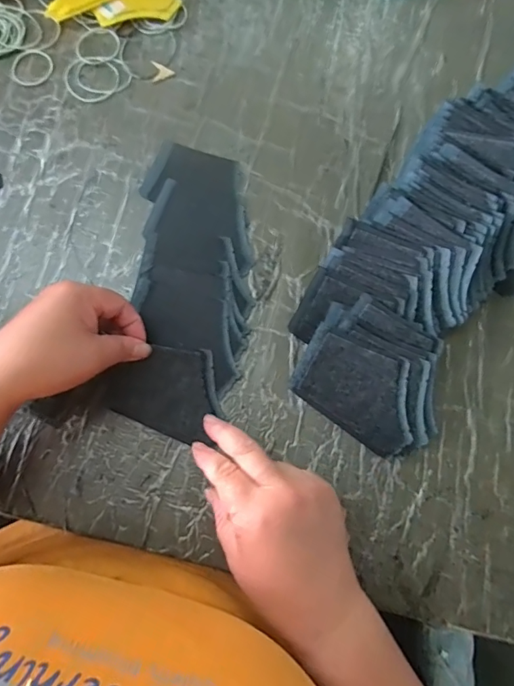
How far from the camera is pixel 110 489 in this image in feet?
1.22

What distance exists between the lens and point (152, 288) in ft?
1.28

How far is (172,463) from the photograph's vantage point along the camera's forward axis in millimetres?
377

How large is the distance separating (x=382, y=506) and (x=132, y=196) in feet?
1.13

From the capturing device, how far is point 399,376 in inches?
14.37

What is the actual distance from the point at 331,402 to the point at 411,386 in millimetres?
64

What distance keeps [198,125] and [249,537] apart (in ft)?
1.21

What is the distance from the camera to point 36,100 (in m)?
0.42

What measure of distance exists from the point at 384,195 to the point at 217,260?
0.515 ft

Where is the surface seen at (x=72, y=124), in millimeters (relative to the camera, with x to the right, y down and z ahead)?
(-182, -215, 420)

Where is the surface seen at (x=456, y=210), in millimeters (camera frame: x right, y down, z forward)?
(161, -107, 356)

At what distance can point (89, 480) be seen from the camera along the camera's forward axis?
37.1 cm

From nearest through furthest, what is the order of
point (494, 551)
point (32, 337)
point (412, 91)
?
point (32, 337) → point (494, 551) → point (412, 91)

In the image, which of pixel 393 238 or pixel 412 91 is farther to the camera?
pixel 412 91

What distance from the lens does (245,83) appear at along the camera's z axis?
0.44 meters

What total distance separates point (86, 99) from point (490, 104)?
380 mm

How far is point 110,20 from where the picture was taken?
1.401 ft

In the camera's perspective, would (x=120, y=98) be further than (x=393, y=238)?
Yes

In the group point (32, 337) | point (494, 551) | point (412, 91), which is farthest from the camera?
point (412, 91)

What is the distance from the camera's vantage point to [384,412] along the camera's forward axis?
0.37m

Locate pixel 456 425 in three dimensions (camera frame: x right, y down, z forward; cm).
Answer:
(16.5, 6.6, 38.4)

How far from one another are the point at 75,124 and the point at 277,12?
9.66 inches

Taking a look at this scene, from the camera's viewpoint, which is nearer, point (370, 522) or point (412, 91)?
point (370, 522)
